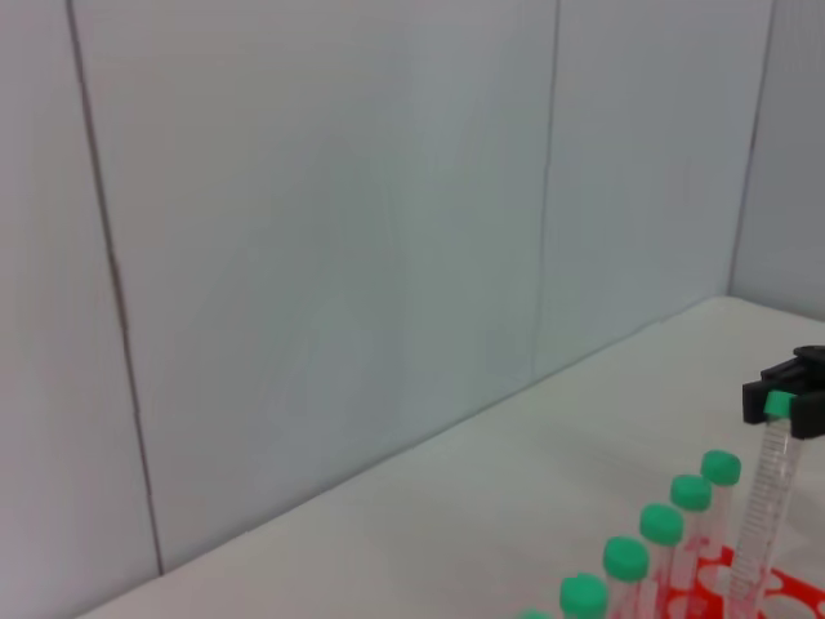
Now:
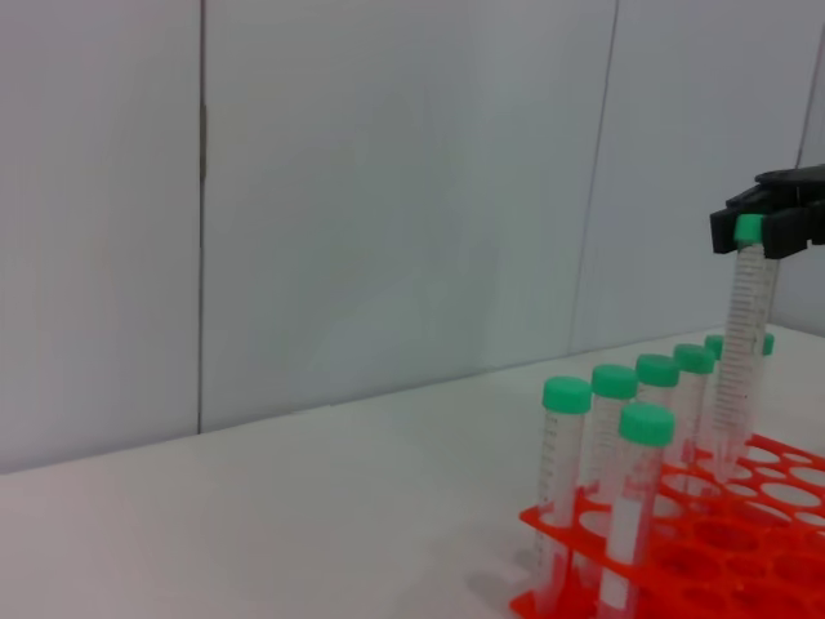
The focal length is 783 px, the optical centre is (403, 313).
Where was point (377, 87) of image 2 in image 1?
[303, 189]
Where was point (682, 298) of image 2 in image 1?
[641, 296]
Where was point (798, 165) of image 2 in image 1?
[754, 138]
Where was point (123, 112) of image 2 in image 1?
[23, 296]
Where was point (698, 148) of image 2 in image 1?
[650, 151]
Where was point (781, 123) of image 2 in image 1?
[736, 101]
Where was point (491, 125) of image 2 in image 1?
[432, 191]
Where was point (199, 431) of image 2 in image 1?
[159, 570]
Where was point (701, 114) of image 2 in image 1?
[652, 116]
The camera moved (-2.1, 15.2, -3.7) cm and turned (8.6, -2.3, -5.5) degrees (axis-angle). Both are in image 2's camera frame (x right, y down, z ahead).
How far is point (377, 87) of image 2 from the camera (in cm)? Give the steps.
In image 1: (303, 189)
Lens distortion: small
Corrected for the turn = (303, 189) rotated by (-8.6, 2.3, 5.5) degrees = (342, 300)
Shift in y = 300 - 87 = 213 px
Pixels from centre = 300 - 313 = -13 px
Depth = (focal length * move down - pixels from centre * move ahead) / shift = (783 * 15.2 - (-13) * (-3.7)) / 213 = (11901.6 - 48.1) / 213 = 11853.5 / 213 = 55.7 cm
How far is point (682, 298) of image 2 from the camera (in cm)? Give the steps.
In image 1: (641, 296)
Lens distortion: small
Corrected for the turn = (641, 296) rotated by (-8.6, 2.3, 5.5) degrees = (673, 440)
Shift in y = 440 - 298 = 142 px
Pixels from centre = 440 - 313 = 127 px
Depth = (focal length * move down - pixels from centre * move ahead) / shift = (783 * 15.2 - 127 * (-3.7)) / 142 = (11901.6 - (-469.9)) / 142 = 12371.5 / 142 = 87.1 cm
